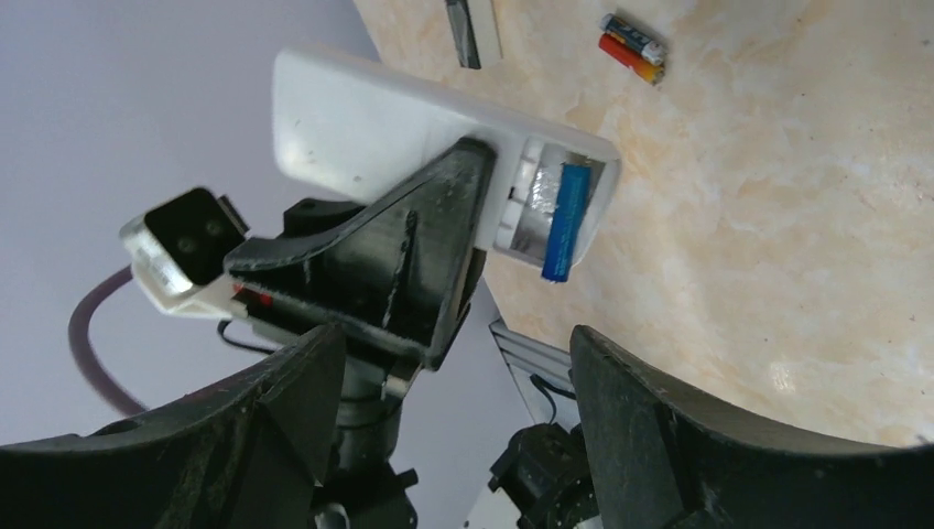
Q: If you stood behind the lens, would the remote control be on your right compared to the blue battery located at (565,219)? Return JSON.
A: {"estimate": "no"}
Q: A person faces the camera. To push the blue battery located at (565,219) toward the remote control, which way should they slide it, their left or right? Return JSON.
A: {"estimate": "right"}
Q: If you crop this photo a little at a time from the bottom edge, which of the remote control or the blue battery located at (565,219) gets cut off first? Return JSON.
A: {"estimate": "the blue battery"}
